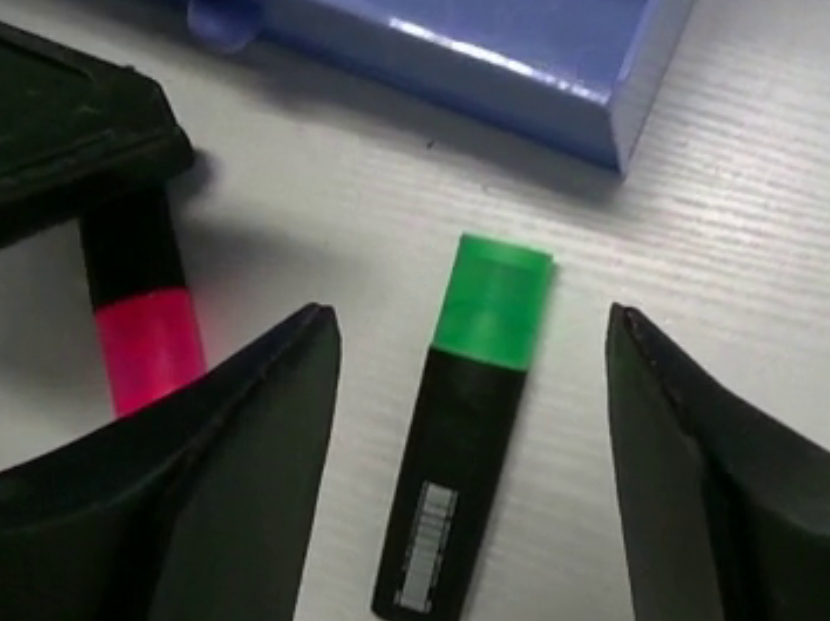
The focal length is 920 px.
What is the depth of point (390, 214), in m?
0.266
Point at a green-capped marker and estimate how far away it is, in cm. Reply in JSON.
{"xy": [463, 460], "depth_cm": 23.9}
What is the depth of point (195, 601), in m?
0.086
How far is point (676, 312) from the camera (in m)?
0.249
